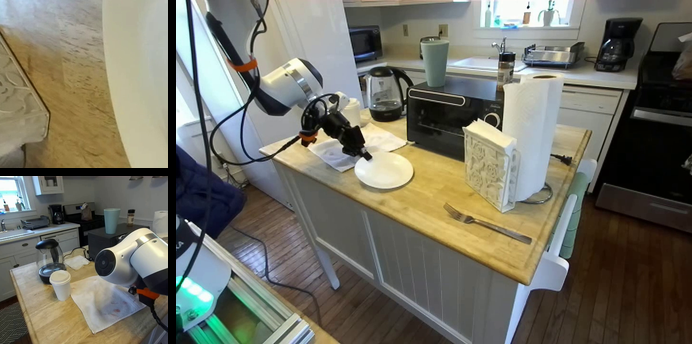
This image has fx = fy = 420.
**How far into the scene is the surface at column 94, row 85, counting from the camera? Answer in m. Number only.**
0.350

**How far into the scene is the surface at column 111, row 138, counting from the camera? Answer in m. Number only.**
0.346

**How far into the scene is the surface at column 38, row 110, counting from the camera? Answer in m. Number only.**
0.455

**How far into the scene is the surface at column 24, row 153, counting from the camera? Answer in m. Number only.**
0.570

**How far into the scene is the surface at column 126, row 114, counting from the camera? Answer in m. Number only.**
0.288

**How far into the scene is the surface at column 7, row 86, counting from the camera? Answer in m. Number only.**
0.470

